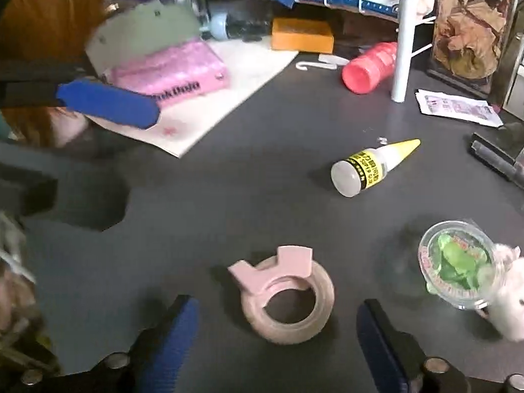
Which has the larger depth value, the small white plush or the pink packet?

The pink packet.

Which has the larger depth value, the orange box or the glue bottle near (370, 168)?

The orange box.

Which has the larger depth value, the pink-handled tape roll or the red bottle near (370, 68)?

The red bottle.

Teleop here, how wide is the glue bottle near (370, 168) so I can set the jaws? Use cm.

~2.0 centimeters.

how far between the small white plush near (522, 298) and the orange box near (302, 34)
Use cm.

~32.2 centimeters.

